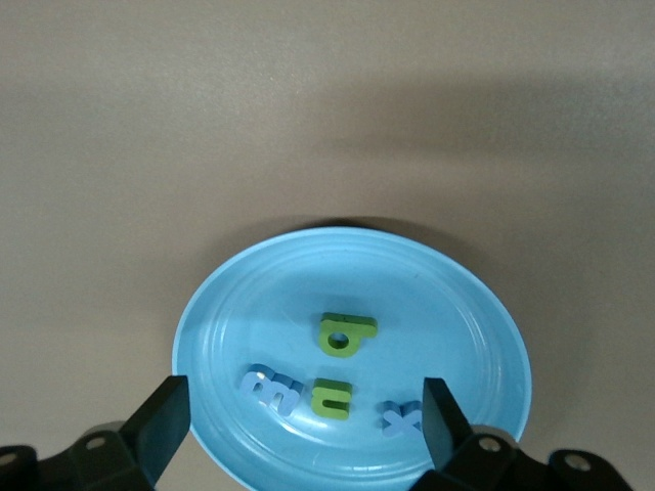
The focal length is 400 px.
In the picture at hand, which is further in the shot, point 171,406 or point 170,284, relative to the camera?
point 170,284

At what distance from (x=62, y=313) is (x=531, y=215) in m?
0.29

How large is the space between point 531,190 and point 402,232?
68 millimetres

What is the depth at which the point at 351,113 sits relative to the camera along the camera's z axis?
0.20 metres

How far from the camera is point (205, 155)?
0.21 metres

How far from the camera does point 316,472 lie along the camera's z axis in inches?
10.47

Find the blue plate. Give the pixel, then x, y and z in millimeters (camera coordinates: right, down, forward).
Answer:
[431, 301], at (56, 28, 220)

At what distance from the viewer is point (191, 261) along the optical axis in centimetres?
23.4

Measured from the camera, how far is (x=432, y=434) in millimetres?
135

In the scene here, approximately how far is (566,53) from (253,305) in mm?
203

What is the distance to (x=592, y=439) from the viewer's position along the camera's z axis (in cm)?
24.4

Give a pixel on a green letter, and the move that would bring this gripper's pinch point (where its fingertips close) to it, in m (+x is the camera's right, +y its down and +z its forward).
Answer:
(347, 333), offset (0.020, -0.015, 0.060)

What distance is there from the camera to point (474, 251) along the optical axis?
0.701 ft

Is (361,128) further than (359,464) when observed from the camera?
No

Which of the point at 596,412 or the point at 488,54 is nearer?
the point at 488,54

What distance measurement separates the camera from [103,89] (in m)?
0.21

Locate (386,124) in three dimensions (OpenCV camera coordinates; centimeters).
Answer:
(2.8, -6.3, 19.8)

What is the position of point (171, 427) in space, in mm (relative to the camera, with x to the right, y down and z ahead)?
(-54, 61, 135)

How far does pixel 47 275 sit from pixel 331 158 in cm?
19.6
